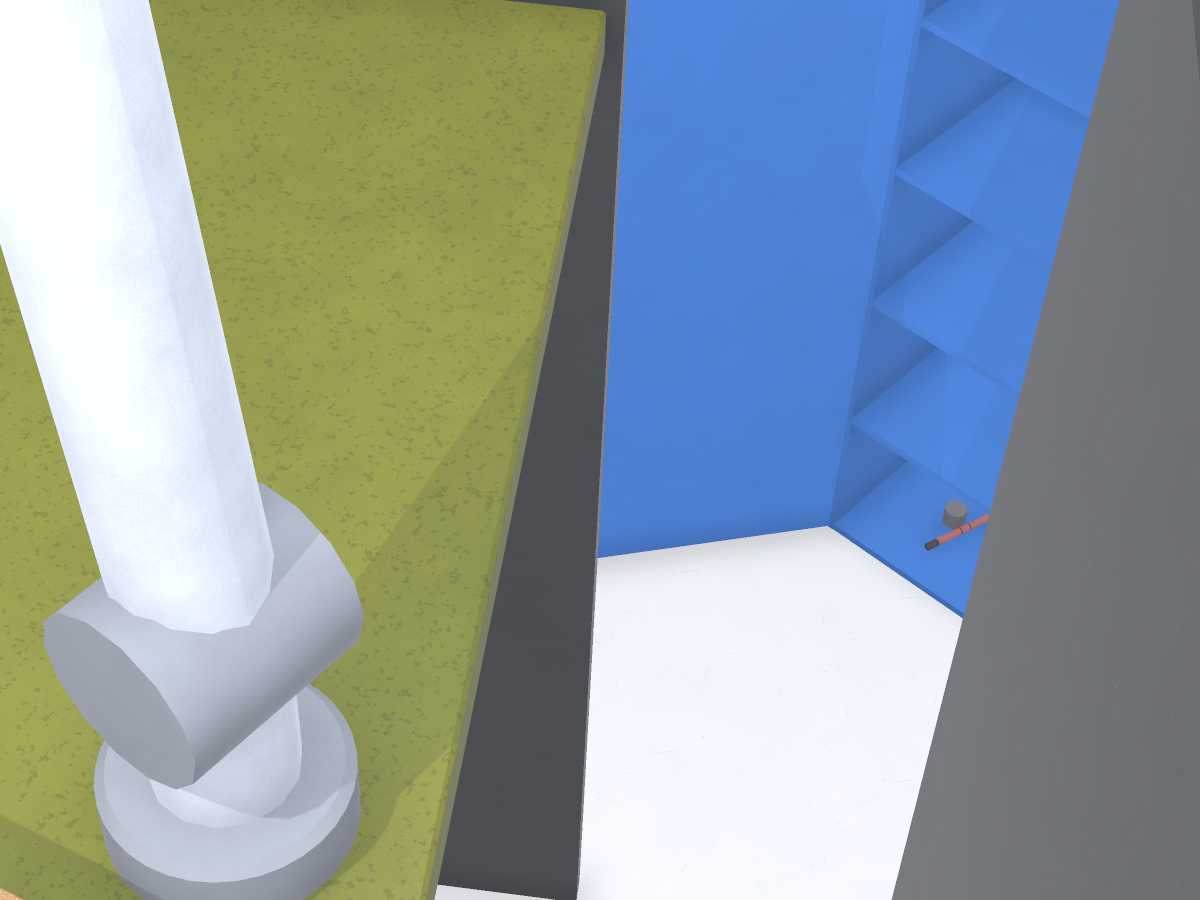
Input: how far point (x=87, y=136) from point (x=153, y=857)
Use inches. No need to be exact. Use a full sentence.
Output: The estimated distance from point (x=153, y=857) to point (x=87, y=136) is 12 inches.
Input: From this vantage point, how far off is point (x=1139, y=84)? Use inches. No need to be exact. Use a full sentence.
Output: The camera is separated from point (x=1139, y=84) by 41 inches.
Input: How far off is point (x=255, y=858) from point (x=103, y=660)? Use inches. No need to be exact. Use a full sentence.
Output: Point (x=255, y=858) lies at a distance from point (x=103, y=660) of about 4 inches.
